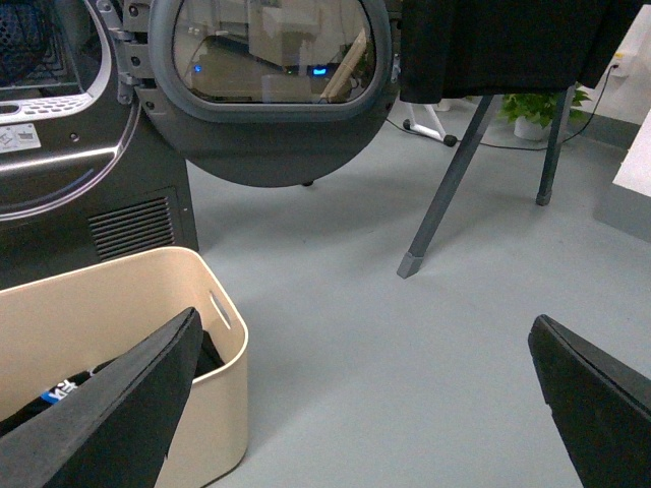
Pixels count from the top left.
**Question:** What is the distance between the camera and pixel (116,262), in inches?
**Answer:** 22.4in

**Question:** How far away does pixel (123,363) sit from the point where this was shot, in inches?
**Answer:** 3.0in

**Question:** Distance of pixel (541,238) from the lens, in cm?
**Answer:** 126.4cm

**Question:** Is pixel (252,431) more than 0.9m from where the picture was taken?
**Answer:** no

